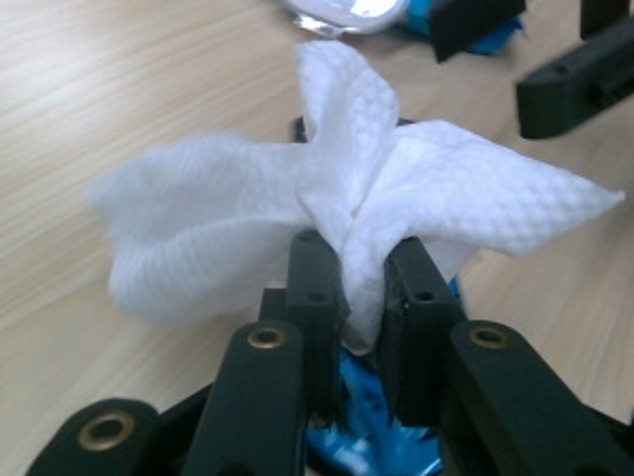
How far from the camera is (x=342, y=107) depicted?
11.9 cm

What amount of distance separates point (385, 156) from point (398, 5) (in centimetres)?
21.5

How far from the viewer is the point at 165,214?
133 millimetres

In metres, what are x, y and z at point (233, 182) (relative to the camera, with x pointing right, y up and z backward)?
(-0.022, 0.014, -0.120)

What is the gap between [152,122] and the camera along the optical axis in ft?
0.78

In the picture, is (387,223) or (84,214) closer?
(387,223)

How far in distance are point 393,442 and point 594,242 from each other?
0.16 m

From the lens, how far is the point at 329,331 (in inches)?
2.92

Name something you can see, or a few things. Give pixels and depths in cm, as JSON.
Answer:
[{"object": "wipe", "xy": [336, 208], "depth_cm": 10.0}, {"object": "car", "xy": [368, 436], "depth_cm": 14.7}]

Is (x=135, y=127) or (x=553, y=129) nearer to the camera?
(x=553, y=129)

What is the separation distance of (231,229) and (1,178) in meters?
0.16

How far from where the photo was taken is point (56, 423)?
0.15m

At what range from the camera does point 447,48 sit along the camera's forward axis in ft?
0.60

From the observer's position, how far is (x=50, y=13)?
10.85 inches

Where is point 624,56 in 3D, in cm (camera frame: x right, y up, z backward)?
(9.1, 5.4, -13.7)

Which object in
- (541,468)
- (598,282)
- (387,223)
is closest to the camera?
(541,468)

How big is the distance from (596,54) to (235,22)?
0.23m

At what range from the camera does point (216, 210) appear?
124 millimetres
